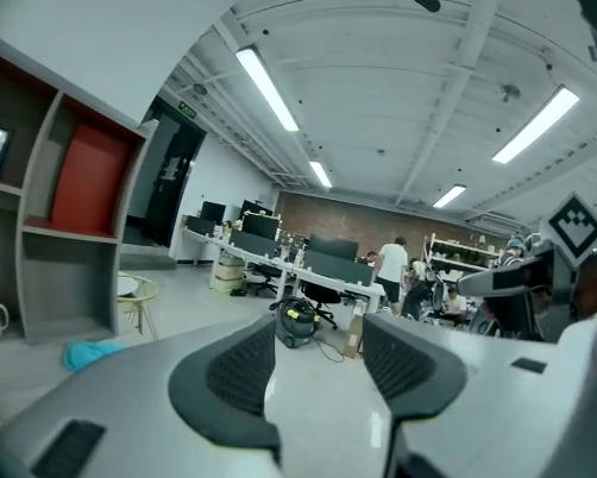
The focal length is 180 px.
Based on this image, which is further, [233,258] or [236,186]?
[236,186]

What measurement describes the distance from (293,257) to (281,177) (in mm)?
3334

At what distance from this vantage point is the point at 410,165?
2.736 m

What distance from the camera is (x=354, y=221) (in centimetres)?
469.1

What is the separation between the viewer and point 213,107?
8.618 feet

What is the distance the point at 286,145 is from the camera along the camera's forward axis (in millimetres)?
3448

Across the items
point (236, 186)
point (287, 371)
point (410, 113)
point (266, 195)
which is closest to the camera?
point (287, 371)

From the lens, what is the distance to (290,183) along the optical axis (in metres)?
5.217

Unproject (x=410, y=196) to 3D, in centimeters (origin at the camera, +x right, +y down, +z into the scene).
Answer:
(275.0, -102.9, 380.4)

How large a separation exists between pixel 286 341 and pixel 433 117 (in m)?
3.105

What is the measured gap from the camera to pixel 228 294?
2.803 metres

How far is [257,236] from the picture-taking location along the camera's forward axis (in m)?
2.502

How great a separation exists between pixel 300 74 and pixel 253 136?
1647mm

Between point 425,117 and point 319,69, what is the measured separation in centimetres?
138.7

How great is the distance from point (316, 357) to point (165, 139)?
13.676 feet

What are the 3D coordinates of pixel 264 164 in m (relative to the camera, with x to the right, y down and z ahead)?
(-0.928, -1.951, 4.516)

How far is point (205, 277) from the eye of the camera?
323.9cm

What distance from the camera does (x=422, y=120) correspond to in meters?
1.643

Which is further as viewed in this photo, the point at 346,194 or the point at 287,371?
the point at 346,194

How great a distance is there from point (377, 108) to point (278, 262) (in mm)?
2355

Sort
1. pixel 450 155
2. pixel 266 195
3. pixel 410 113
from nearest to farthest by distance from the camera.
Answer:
pixel 410 113 → pixel 450 155 → pixel 266 195

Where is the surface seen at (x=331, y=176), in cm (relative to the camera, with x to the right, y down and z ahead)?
(84.1, -164.9, 447.8)

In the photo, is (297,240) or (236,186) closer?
(297,240)
